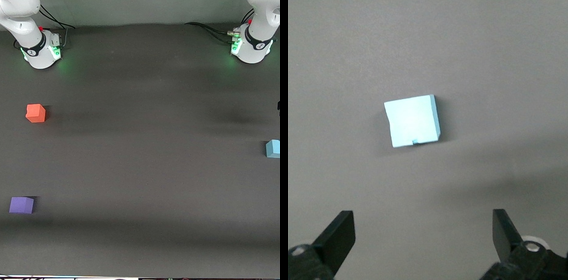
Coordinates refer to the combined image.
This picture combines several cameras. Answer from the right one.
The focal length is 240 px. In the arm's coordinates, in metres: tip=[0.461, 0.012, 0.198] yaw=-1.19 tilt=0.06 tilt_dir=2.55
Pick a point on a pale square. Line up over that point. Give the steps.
Pale square: at (413, 120)
Where the gripper would land: (440, 159)
Offset right in the picture ≈ -0.030 m
Offset up in the picture ≈ 0.064 m
Picture right, in the arm's axes = (cos(yaw), sin(yaw)) = (cos(-1.19), sin(-1.19)) = (0.372, -0.928)
Picture up, in the arm's axes = (-sin(yaw), cos(yaw)) = (0.928, 0.372)
Move = offset right × picture right + offset up × picture up = -0.030 × (0.372, -0.928) + 0.064 × (0.928, 0.372) = (0.048, 0.052) m
Target = tip + move = (0.461, 0.012) + (0.048, 0.052) = (0.509, 0.064) m
Distance to move = √(0.048² + 0.052²) = 0.071 m
Lined up before moving (within 0.02 m)? 0.071 ≥ 0.02, so no
